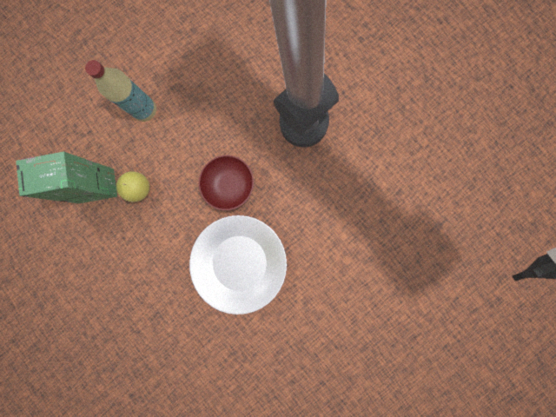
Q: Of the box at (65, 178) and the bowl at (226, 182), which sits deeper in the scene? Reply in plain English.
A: Comparing the bowl at (226, 182) and the box at (65, 178), the more distant object is the bowl.
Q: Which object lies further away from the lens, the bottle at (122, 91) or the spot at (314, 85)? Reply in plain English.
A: Comparing the bottle at (122, 91) with the spot at (314, 85), the object at greater depth is the bottle at (122, 91).
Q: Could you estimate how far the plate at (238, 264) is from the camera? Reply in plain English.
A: Looking through the camera, the plate at (238, 264) is about 73.6 cm away.
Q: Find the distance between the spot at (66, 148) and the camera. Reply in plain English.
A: Seen from the camera, the spot at (66, 148) lies at a depth of 78.4 cm.
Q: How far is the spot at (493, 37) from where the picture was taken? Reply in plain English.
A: Along the camera's viewing axis, the spot at (493, 37) is 74.7 cm out.
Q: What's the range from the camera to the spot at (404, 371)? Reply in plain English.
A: The spot at (404, 371) is at a depth of 70.2 cm.
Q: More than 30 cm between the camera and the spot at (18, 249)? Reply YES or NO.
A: YES
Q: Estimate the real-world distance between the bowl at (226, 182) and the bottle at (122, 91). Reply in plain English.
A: The estimated distance from the bottle at (122, 91) to the bowl at (226, 182) is 28.8 cm.
